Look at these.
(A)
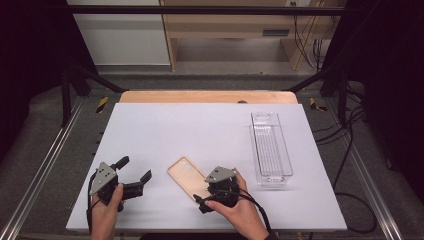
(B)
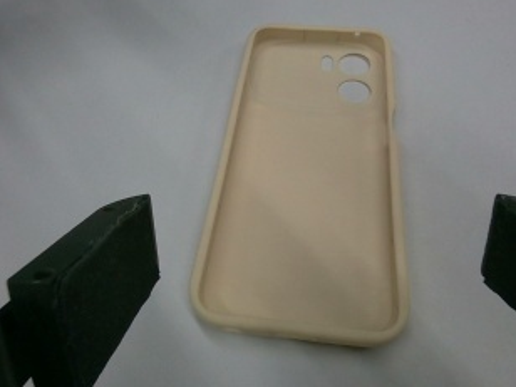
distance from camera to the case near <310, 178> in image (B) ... 16.9 centimeters
